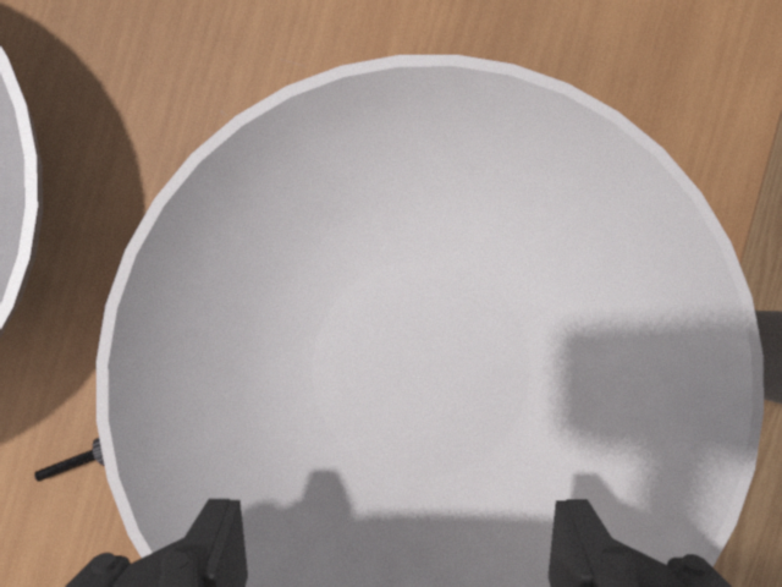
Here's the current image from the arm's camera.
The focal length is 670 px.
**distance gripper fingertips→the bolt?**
12.0 centimeters

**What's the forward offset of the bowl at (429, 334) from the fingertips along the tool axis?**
7.3 centimeters

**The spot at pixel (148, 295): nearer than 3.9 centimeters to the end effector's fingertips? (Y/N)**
N

